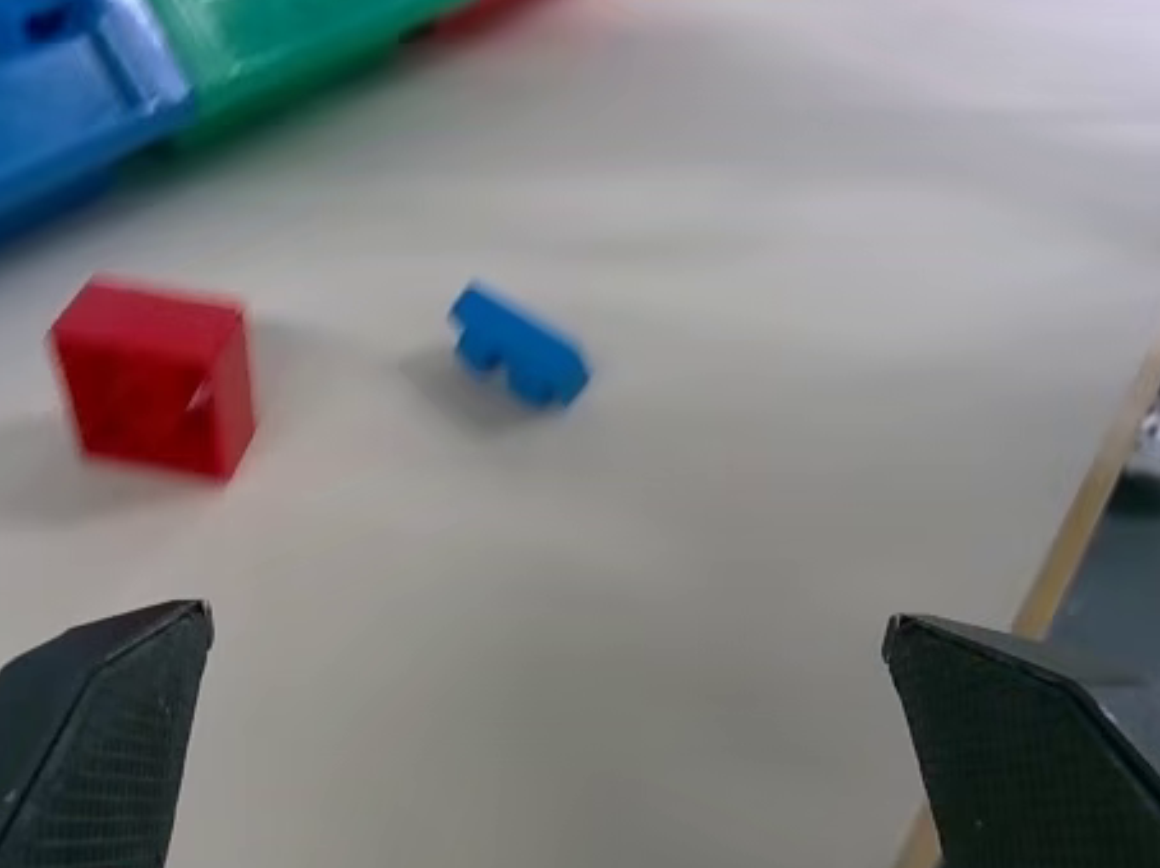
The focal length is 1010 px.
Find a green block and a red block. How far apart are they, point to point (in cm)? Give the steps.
Green block: pixel (261, 31), depth ≈ 25.9 cm
Red block: pixel (154, 363), depth ≈ 17.8 cm
Difference across the image ≈ 10.4 cm
Depth difference = 25.9 − 17.8 = 8.1 cm
Distance = √(difference across the image² + depth difference²) = √(10.4² + 8.1²) = 13.2 cm
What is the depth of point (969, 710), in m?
0.09
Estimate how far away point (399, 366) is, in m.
0.22
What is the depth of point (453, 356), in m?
0.22
